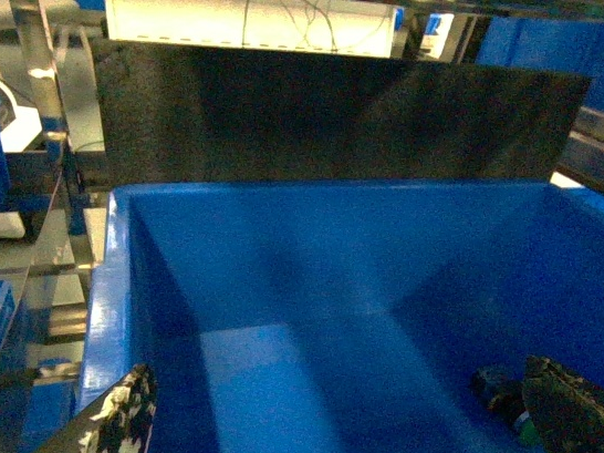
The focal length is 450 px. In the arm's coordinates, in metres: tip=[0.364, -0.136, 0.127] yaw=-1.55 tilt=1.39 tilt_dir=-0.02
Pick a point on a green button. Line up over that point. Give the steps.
Green button: pixel (500, 393)
Where the gripper would land: below the picture
Gap right in the picture ~ 0.216 m
Gap up in the picture ~ 0.174 m
Picture right, in the arm's axes = (cos(yaw), sin(yaw)) = (cos(-1.55), sin(-1.55)) = (0.021, -1.000)
Picture up, in the arm's axes = (-sin(yaw), cos(yaw)) = (1.000, 0.021)
Move = gap right * picture right + gap up * picture up = 0.216 * (0.021, -1.000) + 0.174 * (1.000, 0.021) = (0.179, -0.212) m
Goal = tip + move = (0.364, -0.136) + (0.179, -0.212) = (0.543, -0.348) m
Distance to move = sqrt(0.179**2 + (-0.212)**2) = 0.277 m
Lined up before the move (within 0.02 m)? 0.277 >= 0.02, so no
